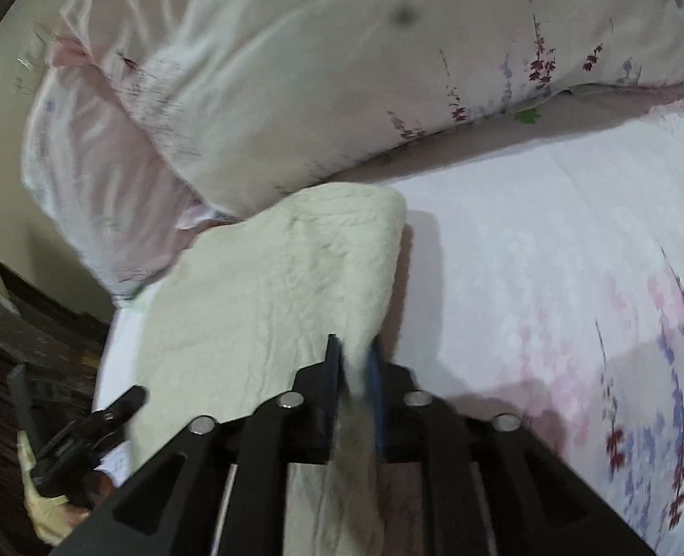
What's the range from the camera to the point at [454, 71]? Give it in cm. 12 centimetres
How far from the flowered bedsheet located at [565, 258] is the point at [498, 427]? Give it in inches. 4 inches
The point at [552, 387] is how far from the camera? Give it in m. 0.09 metres
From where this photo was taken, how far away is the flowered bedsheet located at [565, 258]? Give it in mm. 109 millimetres
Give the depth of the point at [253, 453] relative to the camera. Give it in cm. 6 centimetres
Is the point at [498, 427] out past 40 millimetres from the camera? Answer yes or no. yes
